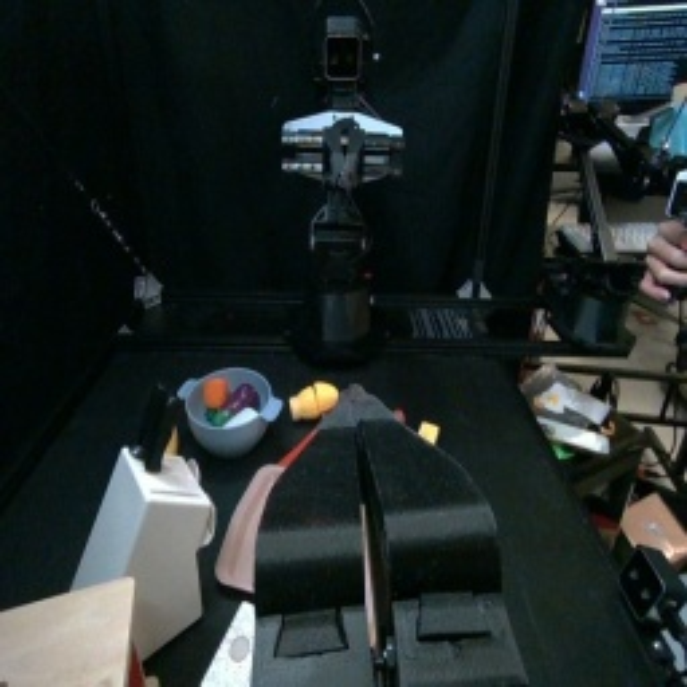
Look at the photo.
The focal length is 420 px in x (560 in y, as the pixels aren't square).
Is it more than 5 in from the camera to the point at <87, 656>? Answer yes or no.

yes

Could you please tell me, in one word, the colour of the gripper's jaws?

Black

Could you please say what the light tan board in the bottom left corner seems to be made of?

It seems to be made of wood.

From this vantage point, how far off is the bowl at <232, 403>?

24.7 in

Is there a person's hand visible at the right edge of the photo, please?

Yes, there is.

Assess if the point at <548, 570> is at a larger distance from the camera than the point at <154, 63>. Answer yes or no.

no

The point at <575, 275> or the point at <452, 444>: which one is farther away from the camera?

the point at <575, 275>

